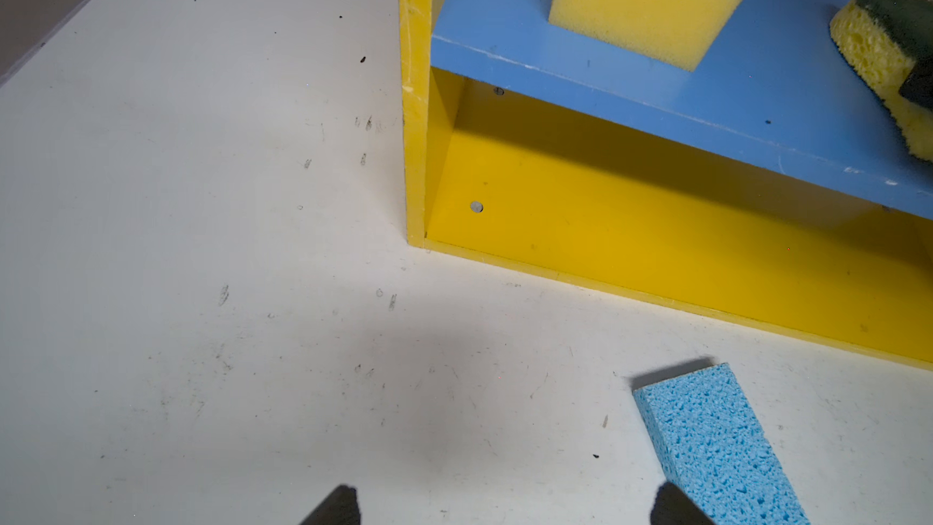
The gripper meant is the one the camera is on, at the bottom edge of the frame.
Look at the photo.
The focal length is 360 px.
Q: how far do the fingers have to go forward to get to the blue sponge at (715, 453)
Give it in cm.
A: 9.9 cm.
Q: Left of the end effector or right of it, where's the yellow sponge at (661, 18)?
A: Right.
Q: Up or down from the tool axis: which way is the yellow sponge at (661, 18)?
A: Up.
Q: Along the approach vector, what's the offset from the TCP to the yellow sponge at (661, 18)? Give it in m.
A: 0.121 m.
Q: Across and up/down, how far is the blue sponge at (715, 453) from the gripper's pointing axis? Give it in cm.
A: Right: 13.4 cm, then down: 10.1 cm.
